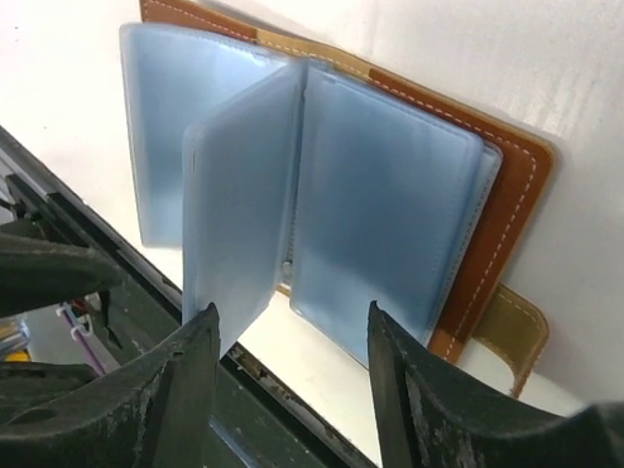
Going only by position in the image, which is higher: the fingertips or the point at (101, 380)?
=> the fingertips
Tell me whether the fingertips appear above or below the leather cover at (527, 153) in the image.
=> below
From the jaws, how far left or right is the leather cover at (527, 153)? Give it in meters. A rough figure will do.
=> 0.06 m right
